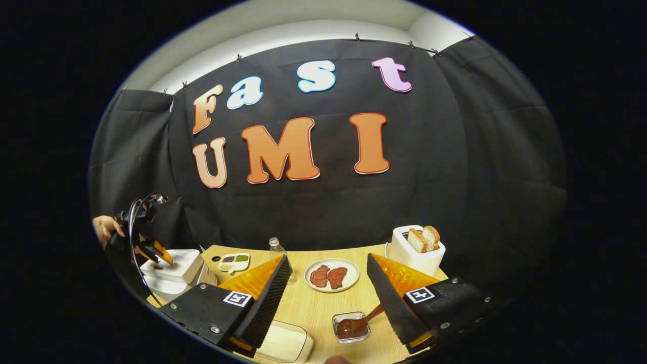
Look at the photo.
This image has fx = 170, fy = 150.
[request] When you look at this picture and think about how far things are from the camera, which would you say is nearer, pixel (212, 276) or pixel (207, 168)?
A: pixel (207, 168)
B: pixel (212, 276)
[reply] B
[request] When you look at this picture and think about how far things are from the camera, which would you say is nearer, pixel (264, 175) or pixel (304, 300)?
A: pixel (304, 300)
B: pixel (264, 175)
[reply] A
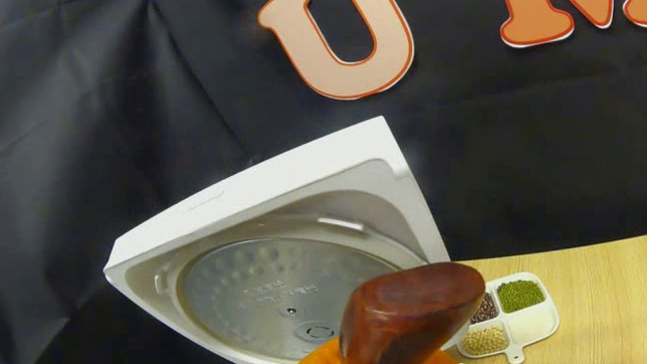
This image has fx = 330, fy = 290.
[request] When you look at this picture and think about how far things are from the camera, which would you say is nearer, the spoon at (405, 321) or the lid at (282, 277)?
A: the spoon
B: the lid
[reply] A
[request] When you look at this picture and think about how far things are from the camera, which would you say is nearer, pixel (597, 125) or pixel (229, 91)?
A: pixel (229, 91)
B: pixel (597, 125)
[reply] B
